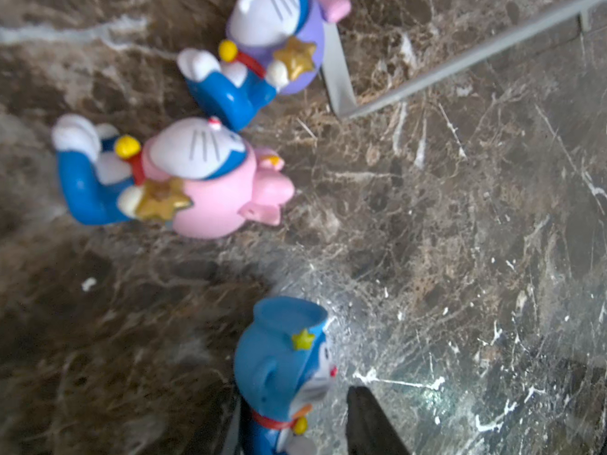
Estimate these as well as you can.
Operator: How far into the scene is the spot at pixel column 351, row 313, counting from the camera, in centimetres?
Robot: approximately 12.6 centimetres
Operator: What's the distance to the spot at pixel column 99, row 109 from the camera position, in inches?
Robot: approximately 3.1 inches
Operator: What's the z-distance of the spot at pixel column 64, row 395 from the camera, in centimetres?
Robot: approximately 7.5 centimetres
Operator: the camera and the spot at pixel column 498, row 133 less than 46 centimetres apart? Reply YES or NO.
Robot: YES
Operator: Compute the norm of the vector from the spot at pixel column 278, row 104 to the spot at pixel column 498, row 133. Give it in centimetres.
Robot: approximately 15.2 centimetres
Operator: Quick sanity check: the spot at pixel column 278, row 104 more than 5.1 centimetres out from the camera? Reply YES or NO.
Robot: YES
